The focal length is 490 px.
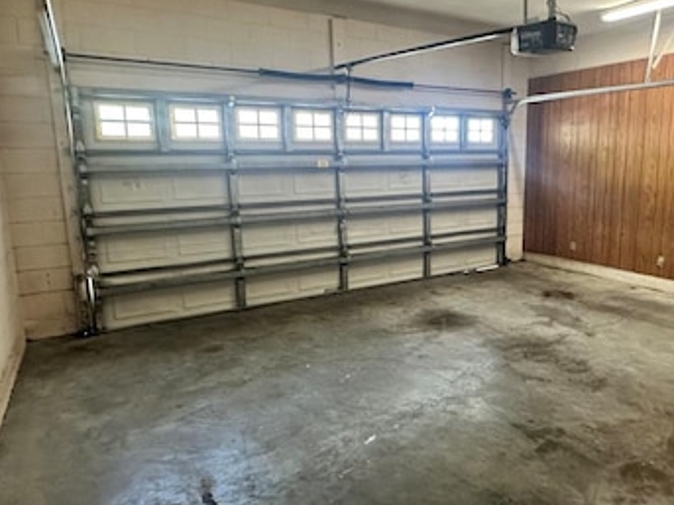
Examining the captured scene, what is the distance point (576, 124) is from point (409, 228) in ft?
8.31

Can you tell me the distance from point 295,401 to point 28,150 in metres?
3.10

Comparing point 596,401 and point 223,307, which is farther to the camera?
point 223,307

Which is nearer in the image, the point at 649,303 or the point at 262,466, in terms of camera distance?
the point at 262,466

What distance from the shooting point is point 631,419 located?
253cm

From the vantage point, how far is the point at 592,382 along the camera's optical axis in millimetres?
2991

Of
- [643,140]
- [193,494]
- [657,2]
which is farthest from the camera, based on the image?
[643,140]

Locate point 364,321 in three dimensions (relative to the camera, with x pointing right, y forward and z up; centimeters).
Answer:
(30, 456, -63)

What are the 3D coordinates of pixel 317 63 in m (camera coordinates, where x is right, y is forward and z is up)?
(-0.16, 5.18, 1.99)

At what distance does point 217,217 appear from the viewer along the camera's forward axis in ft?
16.4

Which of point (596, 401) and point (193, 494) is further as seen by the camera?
point (596, 401)

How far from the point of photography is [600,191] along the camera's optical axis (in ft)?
18.2

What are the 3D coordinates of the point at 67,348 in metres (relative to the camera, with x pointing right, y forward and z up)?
(-2.07, 4.32, -0.75)

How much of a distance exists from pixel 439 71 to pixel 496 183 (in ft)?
5.55

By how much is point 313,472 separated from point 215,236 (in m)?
3.12

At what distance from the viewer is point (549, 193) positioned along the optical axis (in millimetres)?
6278

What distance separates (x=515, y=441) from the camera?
8.03 ft

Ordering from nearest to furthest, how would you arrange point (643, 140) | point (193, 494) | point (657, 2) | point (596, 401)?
point (193, 494) → point (596, 401) → point (657, 2) → point (643, 140)

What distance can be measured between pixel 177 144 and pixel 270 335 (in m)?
1.98

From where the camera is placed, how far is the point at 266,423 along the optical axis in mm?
2873

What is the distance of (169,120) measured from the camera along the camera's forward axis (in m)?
4.76

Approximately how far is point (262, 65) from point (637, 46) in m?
4.13

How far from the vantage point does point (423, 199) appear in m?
5.98
